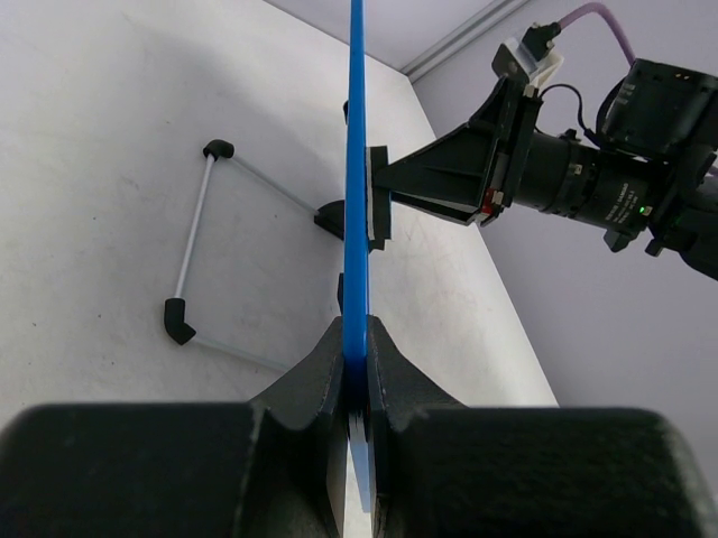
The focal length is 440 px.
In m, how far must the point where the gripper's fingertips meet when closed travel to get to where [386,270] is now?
0.302

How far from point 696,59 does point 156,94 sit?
2.416 ft

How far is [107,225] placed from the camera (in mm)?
228

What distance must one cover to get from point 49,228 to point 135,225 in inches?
1.66

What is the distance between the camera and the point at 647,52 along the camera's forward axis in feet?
2.164

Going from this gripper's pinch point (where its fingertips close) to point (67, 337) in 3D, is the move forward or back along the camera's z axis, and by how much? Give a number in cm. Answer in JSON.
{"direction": "forward", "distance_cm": 4.4}

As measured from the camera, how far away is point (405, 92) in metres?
0.760

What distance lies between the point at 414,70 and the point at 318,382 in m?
0.845

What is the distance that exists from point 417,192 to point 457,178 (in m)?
0.031

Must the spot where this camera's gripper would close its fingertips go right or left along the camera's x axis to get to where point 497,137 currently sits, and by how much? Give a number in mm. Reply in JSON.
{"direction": "right", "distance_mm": 98}

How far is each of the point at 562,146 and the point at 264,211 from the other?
9.06 inches

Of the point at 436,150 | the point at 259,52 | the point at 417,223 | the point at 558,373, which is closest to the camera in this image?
the point at 436,150

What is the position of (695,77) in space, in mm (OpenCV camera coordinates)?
(220, -131, 288)

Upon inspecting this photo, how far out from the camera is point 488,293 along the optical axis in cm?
67.7

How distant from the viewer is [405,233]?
52.4cm

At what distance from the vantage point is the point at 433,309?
50.0cm

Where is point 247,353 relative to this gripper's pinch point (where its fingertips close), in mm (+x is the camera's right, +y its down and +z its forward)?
(-69, 30, 117)

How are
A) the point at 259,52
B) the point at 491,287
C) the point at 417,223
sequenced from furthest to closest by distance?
1. the point at 491,287
2. the point at 417,223
3. the point at 259,52

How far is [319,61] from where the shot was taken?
523 millimetres

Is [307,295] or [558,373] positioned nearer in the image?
[307,295]

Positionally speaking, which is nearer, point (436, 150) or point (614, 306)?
point (436, 150)

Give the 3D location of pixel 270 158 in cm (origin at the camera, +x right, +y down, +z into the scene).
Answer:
(-7.7, -9.8, 36.6)

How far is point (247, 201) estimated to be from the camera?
1.056 feet

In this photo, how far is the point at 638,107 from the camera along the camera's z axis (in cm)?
30.2

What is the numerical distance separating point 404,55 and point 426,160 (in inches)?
21.28

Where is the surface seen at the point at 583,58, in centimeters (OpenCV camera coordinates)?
(35.5, -35.0, 70.1)
